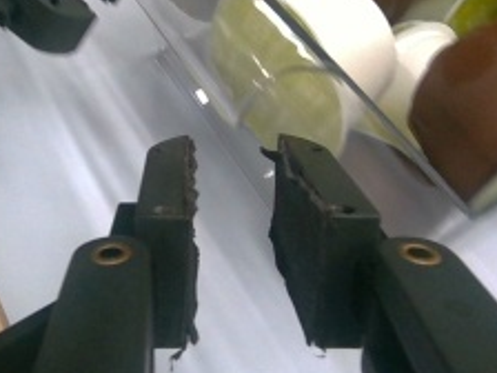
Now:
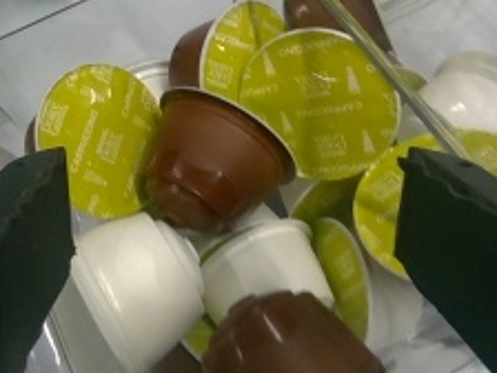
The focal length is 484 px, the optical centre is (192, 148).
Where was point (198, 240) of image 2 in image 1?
hidden
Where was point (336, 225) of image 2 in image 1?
hidden
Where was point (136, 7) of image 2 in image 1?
out of view
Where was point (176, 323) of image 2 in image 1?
[376, 75]
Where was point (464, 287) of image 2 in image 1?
on the gripper
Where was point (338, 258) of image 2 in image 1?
out of view
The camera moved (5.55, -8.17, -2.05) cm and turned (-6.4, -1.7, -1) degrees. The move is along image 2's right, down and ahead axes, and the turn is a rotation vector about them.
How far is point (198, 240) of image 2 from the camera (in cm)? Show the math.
Same point in image 1: hidden, so can't triangulate
Depth ≈ 16.9 cm
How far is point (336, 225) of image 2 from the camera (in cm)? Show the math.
Same point in image 1: hidden, so can't triangulate
Depth ≈ 17.5 cm
